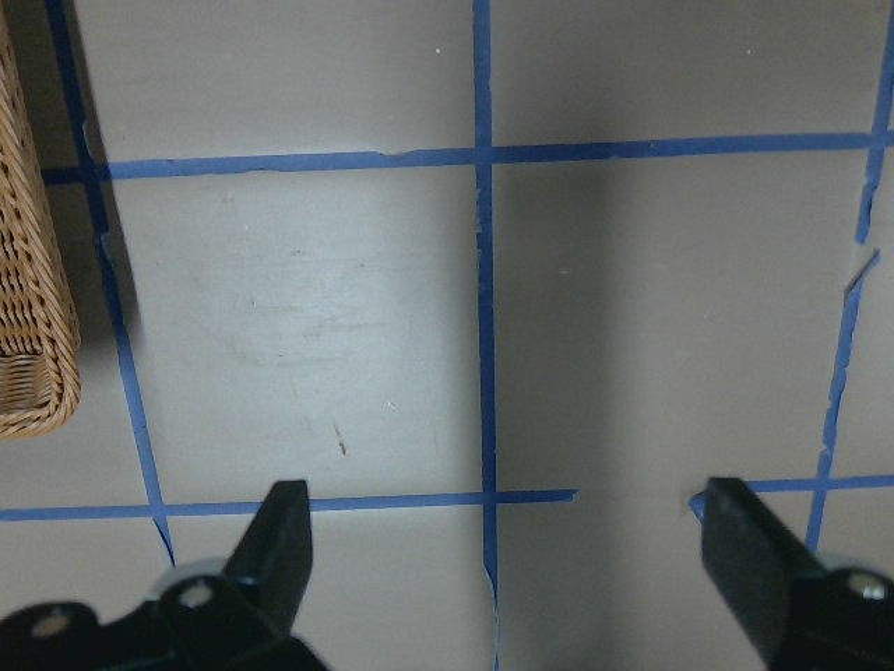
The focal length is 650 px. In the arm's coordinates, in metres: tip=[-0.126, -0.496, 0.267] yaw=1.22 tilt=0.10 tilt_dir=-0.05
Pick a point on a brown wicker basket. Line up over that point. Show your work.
Brown wicker basket: at (38, 322)
Where the gripper would land: (473, 269)
Offset right in the picture ≈ -0.248 m
Offset up in the picture ≈ -0.012 m
Picture right, in the arm's axes = (cos(yaw), sin(yaw)) = (cos(1.22), sin(1.22)) = (0.344, 0.939)
Picture up, in the arm's axes = (-sin(yaw), cos(yaw)) = (-0.939, 0.344)
Move = offset right * picture right + offset up * picture up = -0.248 * (0.344, 0.939) + (-0.012) * (-0.939, 0.344) = (-0.074, -0.237) m
Goal = tip + move = (-0.126, -0.496) + (-0.074, -0.237) = (-0.200, -0.733) m
Distance to move = sqrt((-0.074)^2 + (-0.237)^2) = 0.248 m
Lined up already (within 0.02 m)? 0.248 >= 0.02, so no
